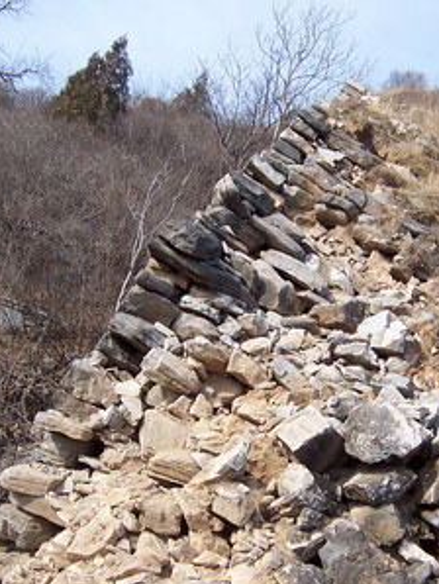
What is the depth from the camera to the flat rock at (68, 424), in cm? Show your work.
Edge pixels: (35, 415), (95, 435)
Real size across the line of sight ≈ 37.7 cm
Size in pixels = sqrt((95 - 35)^2 + (435 - 415)^2) = 63 px
Focal length ≈ 930 px
Distance = focal length * real size / size in pixels = 930 * 37.7 / 63 = 556.5 cm
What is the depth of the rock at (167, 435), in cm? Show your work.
Edge pixels: (138, 432), (190, 432)
Real size across the line of sight ≈ 27.8 cm
Size in pixels = 190 - 138 = 52 px
Distance = focal length * real size / size in pixels = 930 * 27.8 / 52 = 497.2 cm
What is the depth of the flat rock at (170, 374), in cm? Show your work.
Edge pixels: (144, 357), (201, 388)
Real size across the line of sight ≈ 42.8 cm
Size in pixels = sqrt((201 - 144)^2 + (388 - 357)^2) = 65 px
Distance = focal length * real size / size in pixels = 930 * 42.8 / 65 = 612.4 cm
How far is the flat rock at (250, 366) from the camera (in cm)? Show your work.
Edge pixels: (229, 356), (266, 382)
Real size across the line of sight ≈ 27.1 cm
Size in pixels = sqrt((266 - 229)^2 + (382 - 356)^2) = 45 px
Distance = focal length * real size / size in pixels = 930 * 27.1 / 45 = 560.1 cm
